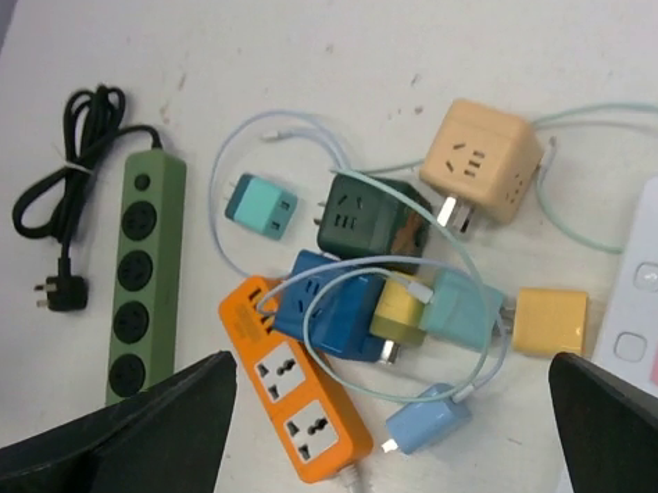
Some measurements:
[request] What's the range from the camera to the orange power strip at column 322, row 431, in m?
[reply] ~0.374 m
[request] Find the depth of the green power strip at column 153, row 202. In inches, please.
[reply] ~18.6 in
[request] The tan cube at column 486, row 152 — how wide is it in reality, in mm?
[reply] ~69 mm
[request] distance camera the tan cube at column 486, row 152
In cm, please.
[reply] ~33.3 cm
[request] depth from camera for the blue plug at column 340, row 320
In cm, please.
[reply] ~35.1 cm
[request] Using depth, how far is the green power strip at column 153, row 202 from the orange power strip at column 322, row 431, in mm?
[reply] ~257 mm
